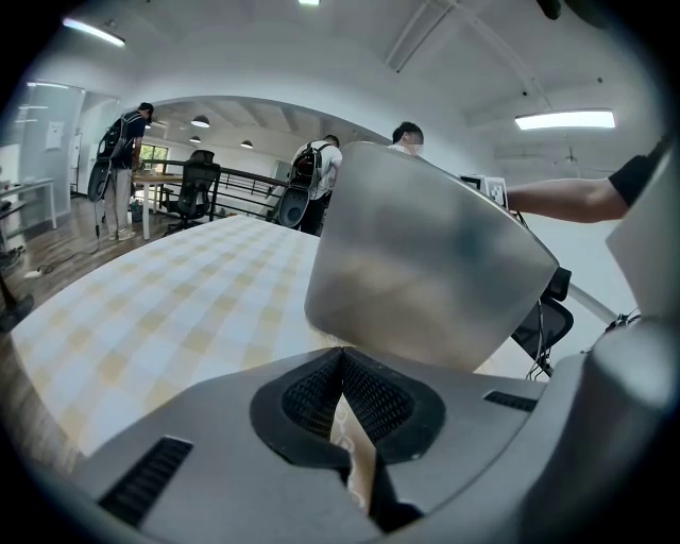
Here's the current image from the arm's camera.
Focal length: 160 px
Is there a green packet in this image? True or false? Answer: false
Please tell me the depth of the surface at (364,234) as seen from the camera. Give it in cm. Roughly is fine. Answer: The surface at (364,234) sits about 15 centimetres away.
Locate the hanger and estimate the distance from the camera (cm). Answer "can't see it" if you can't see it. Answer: can't see it
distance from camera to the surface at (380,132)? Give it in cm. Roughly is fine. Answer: That's 214 centimetres.
